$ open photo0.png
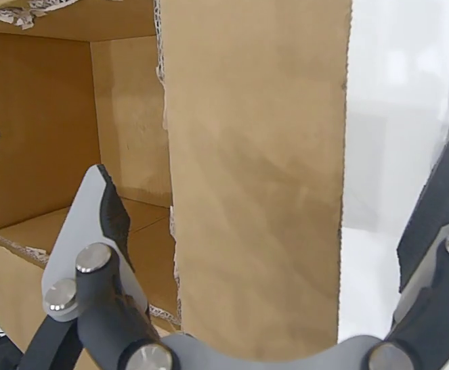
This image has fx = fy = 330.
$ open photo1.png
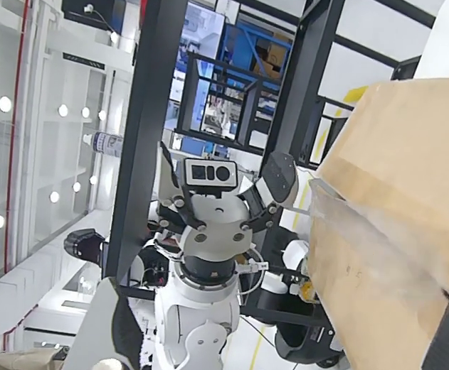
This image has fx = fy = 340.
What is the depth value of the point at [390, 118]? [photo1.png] 304 millimetres.
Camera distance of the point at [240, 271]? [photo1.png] 419 millimetres.
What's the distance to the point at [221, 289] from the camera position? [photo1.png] 389 millimetres.
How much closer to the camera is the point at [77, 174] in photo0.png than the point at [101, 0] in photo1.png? 3060 millimetres.
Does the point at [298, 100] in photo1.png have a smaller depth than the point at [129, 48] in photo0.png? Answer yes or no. No.
